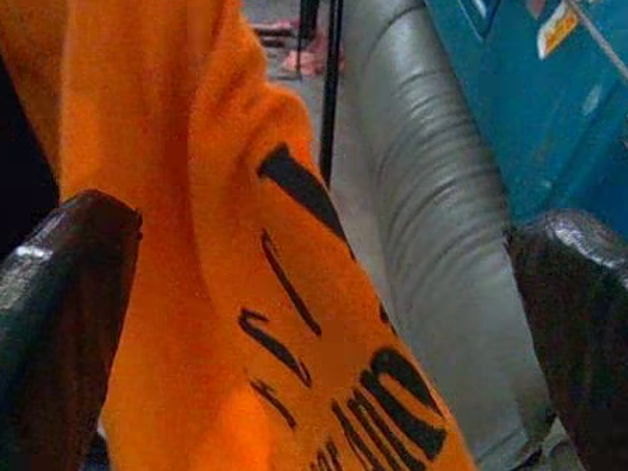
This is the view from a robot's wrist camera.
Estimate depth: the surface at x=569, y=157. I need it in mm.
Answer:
381 mm
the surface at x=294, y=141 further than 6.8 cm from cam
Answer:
yes
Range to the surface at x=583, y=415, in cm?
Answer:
8 cm
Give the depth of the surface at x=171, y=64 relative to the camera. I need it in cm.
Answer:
11 cm
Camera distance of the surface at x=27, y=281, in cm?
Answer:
7 cm
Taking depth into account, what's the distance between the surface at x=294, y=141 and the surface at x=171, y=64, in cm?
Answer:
3 cm
